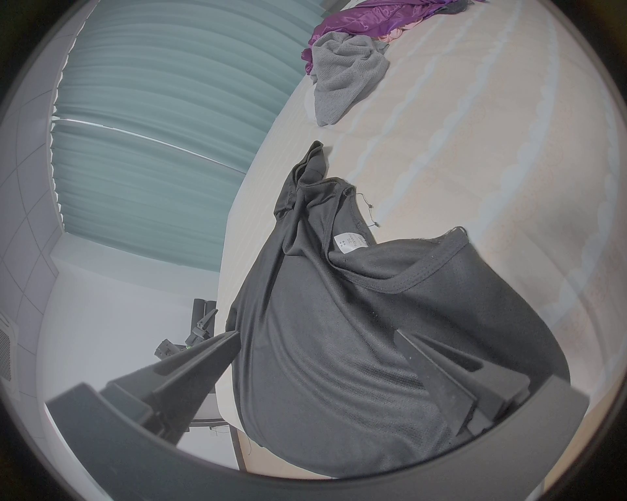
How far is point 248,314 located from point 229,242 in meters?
0.660

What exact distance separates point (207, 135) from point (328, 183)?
1521 mm

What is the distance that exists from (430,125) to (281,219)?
0.929 ft

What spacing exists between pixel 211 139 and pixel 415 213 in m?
1.646

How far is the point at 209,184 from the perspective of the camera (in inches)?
56.22

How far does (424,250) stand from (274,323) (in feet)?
0.811

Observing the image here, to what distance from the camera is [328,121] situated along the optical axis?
27.7 centimetres

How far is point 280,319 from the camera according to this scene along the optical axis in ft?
0.832

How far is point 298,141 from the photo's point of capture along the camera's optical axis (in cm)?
40.3

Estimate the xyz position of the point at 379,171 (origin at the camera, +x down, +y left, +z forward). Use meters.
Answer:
(-0.088, -0.074, 0.170)

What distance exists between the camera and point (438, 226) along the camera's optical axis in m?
0.111

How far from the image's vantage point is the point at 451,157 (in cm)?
10.7

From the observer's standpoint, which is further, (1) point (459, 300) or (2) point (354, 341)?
(2) point (354, 341)

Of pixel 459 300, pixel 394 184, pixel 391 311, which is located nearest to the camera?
pixel 459 300

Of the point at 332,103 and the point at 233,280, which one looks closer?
the point at 332,103

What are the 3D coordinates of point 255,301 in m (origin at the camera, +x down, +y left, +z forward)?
(0.111, 0.127, 0.352)

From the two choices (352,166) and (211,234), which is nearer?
(352,166)

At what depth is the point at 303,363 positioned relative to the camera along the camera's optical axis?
0.188m

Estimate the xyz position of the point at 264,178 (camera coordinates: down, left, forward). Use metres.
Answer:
(-0.266, 0.181, 0.585)

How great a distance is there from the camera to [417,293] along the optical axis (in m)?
0.112

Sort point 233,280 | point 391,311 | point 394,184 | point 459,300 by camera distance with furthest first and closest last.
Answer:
point 233,280 > point 394,184 > point 391,311 > point 459,300

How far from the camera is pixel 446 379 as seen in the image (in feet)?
0.141

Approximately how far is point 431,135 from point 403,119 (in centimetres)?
5.1
